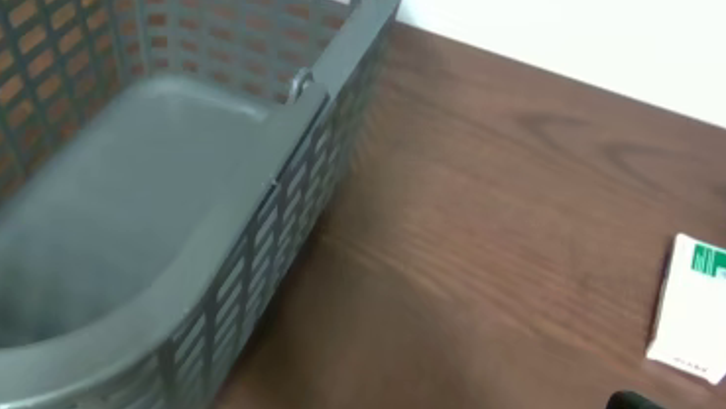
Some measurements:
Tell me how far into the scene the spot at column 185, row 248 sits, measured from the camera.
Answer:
Depth: 19.9 centimeters.
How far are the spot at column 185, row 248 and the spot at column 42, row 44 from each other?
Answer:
Straight line: 35.7 centimeters.
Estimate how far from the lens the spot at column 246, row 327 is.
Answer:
Estimated at 39.8 centimeters.
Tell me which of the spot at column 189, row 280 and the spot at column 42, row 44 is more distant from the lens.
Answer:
The farther one is the spot at column 42, row 44.
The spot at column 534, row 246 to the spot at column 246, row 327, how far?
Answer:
Estimated: 29.1 centimeters.
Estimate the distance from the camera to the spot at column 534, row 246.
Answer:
It's roughly 58.3 centimeters from the lens.
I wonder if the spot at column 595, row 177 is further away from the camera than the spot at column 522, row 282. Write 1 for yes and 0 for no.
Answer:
1
